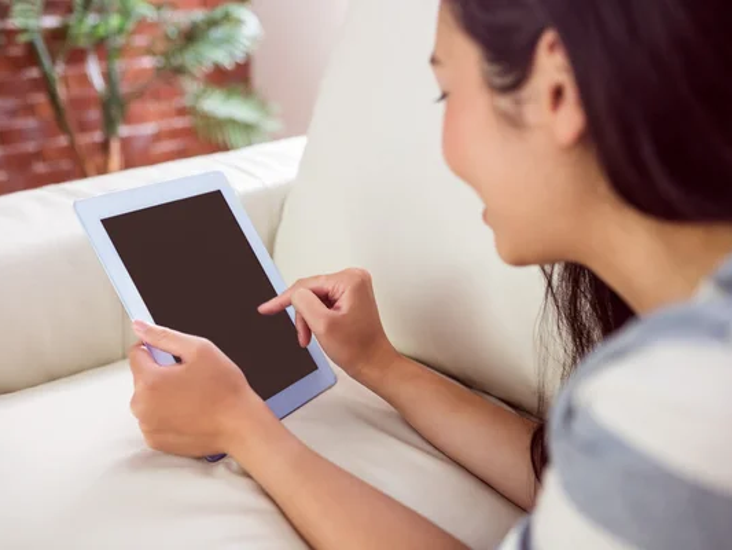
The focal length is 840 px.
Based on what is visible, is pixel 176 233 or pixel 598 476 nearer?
pixel 598 476

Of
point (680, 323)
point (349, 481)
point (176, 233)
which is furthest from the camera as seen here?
point (176, 233)

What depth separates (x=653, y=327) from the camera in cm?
33

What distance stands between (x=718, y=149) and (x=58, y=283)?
0.66 m

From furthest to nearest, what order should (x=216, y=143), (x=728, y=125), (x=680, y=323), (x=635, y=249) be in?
(x=216, y=143) → (x=635, y=249) → (x=728, y=125) → (x=680, y=323)

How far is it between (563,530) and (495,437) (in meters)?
0.36

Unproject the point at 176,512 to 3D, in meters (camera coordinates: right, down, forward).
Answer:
(-0.13, 0.17, 0.59)

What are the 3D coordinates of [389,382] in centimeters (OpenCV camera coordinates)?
(2, 10, 76)

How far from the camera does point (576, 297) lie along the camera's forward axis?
0.70 metres

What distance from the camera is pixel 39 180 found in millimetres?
2270

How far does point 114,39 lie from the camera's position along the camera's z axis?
2.05 m

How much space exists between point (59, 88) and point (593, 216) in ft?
6.48

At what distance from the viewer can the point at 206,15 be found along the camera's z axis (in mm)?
2091

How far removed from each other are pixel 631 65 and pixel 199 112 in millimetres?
1936

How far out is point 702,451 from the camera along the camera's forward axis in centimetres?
30

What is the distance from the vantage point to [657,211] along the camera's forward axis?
42 centimetres

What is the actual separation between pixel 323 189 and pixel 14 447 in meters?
0.41

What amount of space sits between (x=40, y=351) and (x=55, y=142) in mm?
1589

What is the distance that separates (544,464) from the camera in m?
0.67

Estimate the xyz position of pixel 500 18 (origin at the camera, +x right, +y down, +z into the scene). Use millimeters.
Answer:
(68, -130, 425)

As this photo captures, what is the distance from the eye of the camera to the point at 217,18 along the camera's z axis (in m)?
2.08

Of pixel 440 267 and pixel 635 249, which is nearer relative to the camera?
pixel 635 249
